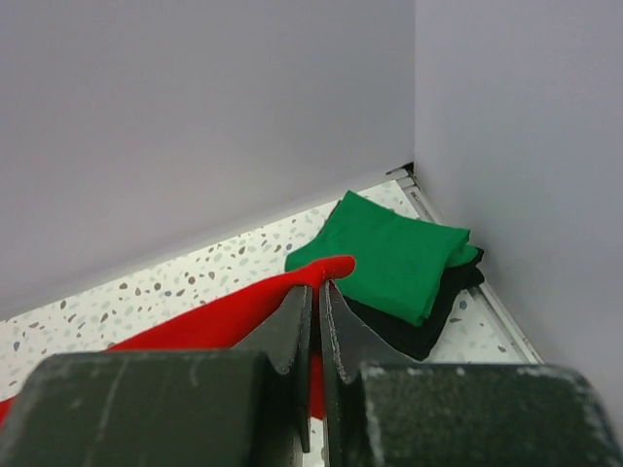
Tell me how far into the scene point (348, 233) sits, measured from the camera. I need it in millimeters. ~627 millimeters.
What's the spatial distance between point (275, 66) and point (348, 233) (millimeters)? ~283 millimeters.
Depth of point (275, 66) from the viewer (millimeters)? ~588 millimeters.
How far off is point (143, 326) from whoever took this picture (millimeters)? ~690 millimeters.
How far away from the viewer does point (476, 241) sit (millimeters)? ~650 millimeters.
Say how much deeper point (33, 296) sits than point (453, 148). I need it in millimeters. ~149 millimeters.
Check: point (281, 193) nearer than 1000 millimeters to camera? Yes.
